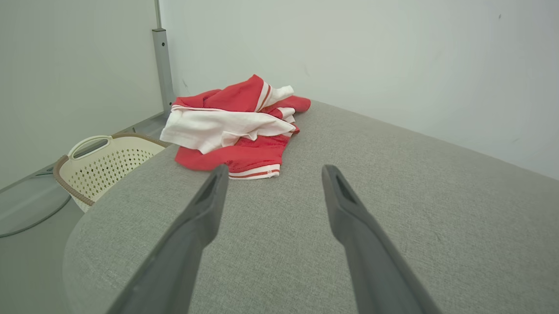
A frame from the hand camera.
> What's the as-the-crow-flies distance from the basket at (103,165) to the garment at (237,125)?
They're about 0.59 m apart.
> Which of the basket at (103,165) or the garment at (237,125) is the shorter distance from the camera?
The garment, by the look of it.
> Of the spot at pixel (65,173) and the spot at pixel (267,100), which sits deeper in the scene?
The farther one is the spot at pixel (65,173).
> I'd like the distance from the camera to the spot at pixel (353,242).
0.08 m.
